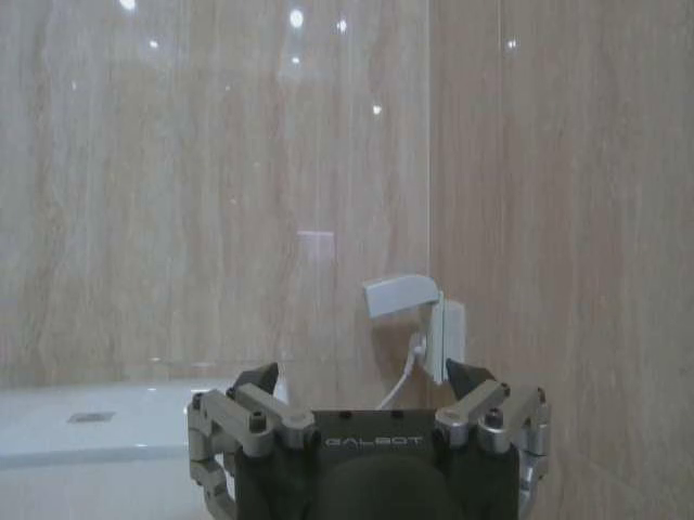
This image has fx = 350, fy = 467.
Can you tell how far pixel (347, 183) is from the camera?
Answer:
62.1 centimetres
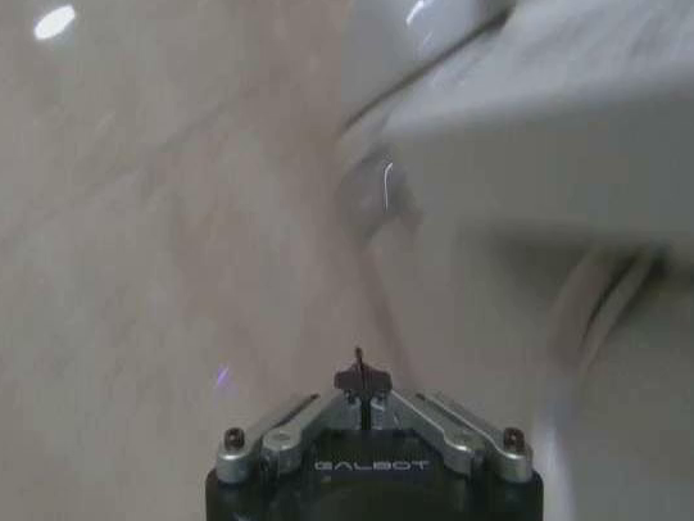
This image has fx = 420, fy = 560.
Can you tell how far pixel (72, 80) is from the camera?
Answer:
32.3 centimetres
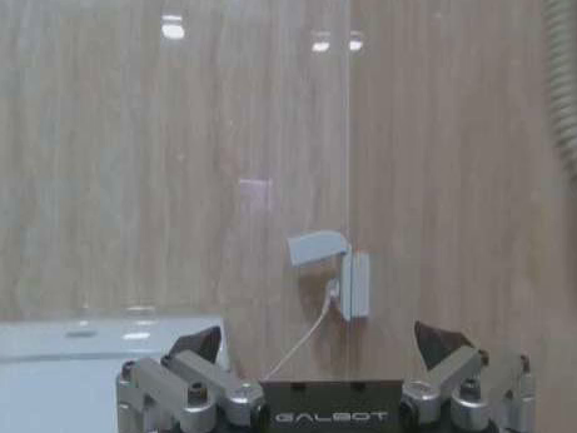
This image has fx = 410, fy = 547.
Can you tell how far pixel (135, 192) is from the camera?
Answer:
80.1 centimetres
